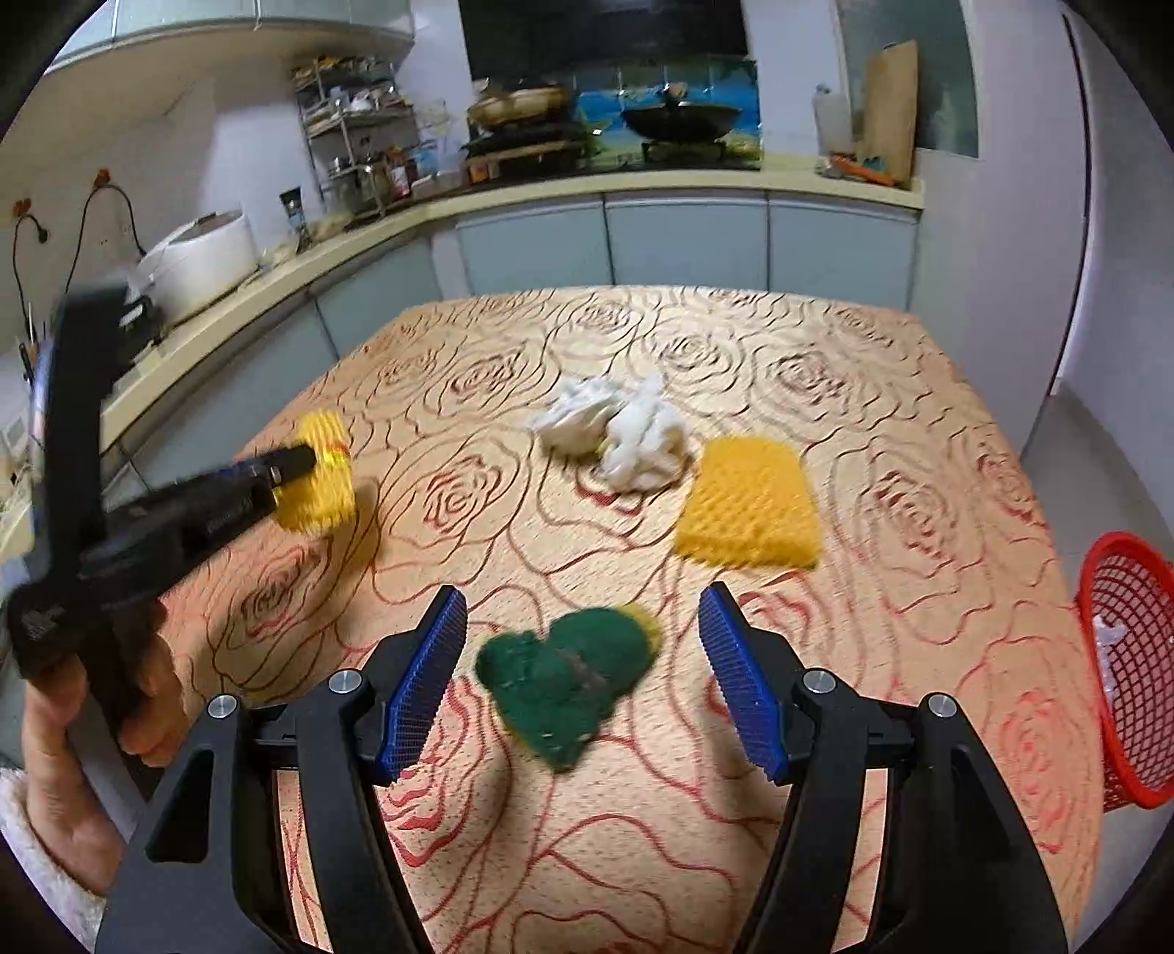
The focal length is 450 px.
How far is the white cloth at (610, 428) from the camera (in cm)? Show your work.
Real size ≈ 5.7 cm
Endpoints: (610, 379), (610, 487)
Size in the image = 487 - 379 = 108 px
Depth = focal length · real size / size in the image = 450 · 5.7 / 108 = 23.8 cm
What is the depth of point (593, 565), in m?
0.21
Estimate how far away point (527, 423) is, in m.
0.30
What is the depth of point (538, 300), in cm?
48.8
